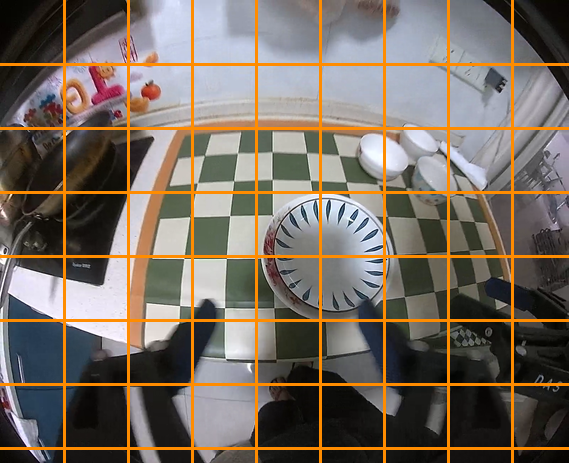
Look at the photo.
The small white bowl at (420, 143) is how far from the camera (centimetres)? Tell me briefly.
Depth: 44.1cm.
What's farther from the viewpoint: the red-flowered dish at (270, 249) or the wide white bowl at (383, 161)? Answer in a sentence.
The wide white bowl is further.
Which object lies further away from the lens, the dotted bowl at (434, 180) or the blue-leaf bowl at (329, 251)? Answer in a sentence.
The dotted bowl is farther.
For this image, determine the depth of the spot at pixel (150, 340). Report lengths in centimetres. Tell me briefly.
27.7cm.
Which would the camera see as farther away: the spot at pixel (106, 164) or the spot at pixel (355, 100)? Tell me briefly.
Probably the spot at pixel (355, 100).
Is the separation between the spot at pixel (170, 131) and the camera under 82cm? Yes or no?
yes
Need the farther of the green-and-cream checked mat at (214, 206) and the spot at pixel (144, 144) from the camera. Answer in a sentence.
I think the spot at pixel (144, 144).
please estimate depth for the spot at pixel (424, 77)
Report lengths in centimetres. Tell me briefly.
36.0cm.
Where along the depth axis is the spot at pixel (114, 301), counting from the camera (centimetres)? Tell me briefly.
29.2cm from the camera.
